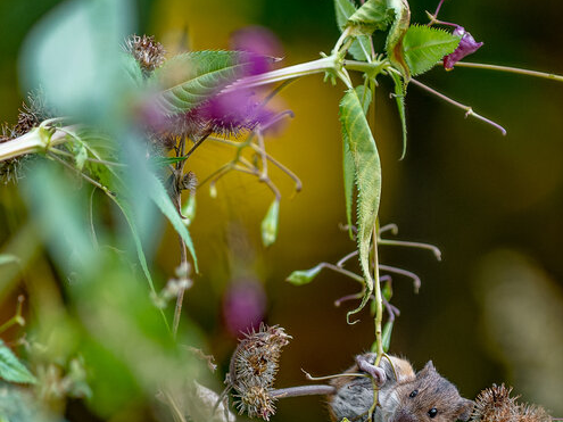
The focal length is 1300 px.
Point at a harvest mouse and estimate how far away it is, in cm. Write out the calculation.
Location: (394, 410)
Opposite edges: (278, 394), (471, 400)
Span in the image = sqrt((471 - 278)^2 + (400 - 394)^2) = 193 px
True span: about 8.1 cm
Distance = focal length * true span / span in the image = 1300 * 8.1 / 193 = 54.6 cm
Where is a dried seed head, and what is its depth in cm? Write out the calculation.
Location: (256, 370)
Opposite edges: (248, 414), (265, 324)
Span in the image = sqrt((265 - 248)^2 + (414 - 324)^2) = 92 px
True span: about 3.3 cm
Distance = focal length * true span / span in the image = 1300 * 3.3 / 92 = 46.6 cm
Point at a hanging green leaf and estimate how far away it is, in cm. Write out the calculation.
Location: (361, 175)
Opposite edges: (352, 89), (370, 294)
Span in the image = sqrt((370 - 352)^2 + (294 - 89)^2) = 206 px
True span: about 6.9 cm
Distance = focal length * true span / span in the image = 1300 * 6.9 / 206 = 43.5 cm
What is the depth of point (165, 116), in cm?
44.1
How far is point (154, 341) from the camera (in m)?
0.337
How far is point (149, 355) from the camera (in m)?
0.344
